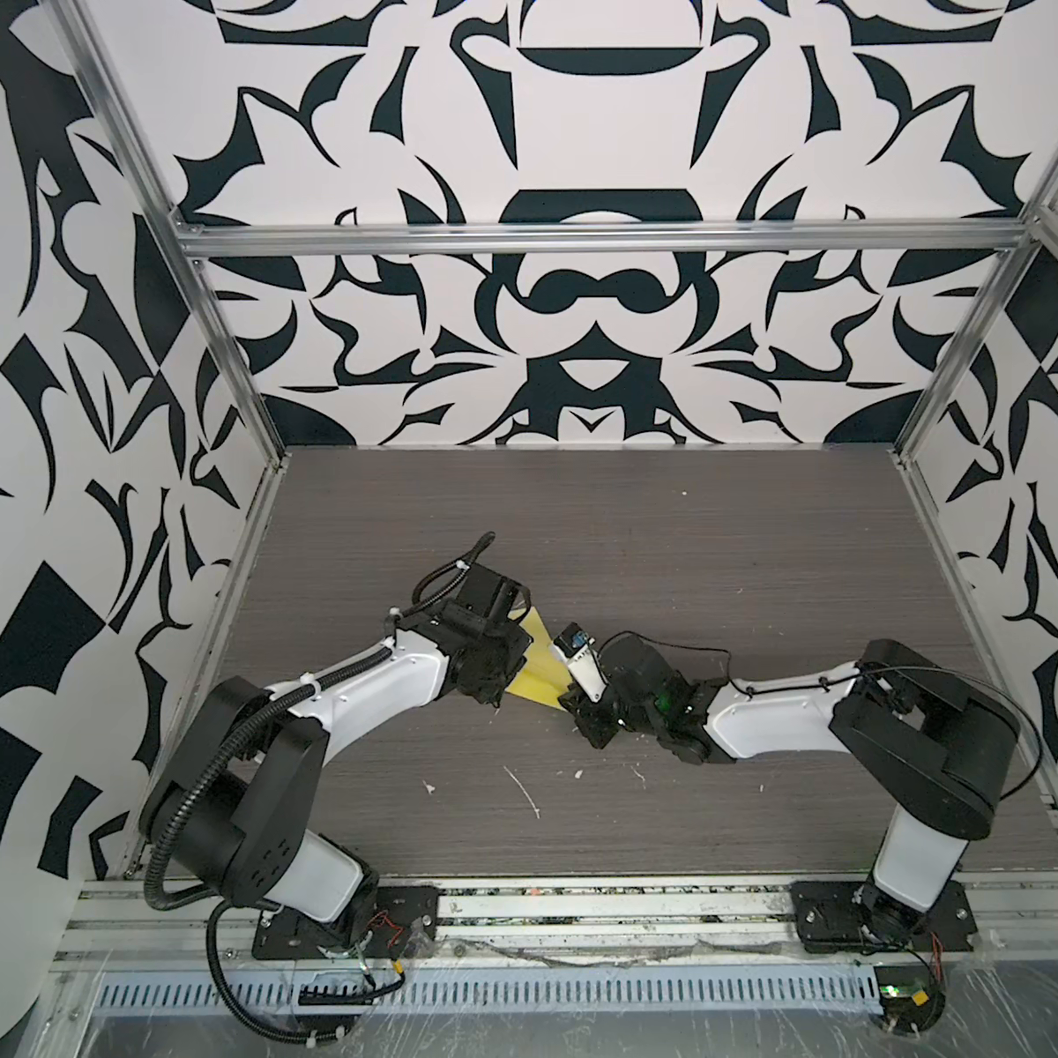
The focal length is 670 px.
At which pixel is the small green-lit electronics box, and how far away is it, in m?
(905, 993), 0.726 m
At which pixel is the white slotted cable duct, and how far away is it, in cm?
(764, 989), 71.7 cm
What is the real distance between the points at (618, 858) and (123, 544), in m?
0.742
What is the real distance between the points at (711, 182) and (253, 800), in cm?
90.1
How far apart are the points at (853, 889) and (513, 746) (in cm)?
43.9
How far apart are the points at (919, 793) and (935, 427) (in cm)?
92.1
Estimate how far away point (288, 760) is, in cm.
44.3
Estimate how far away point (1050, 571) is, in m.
0.925
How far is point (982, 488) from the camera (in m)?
1.082
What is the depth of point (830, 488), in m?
1.240
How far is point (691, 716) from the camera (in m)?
0.684
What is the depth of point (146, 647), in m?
0.912
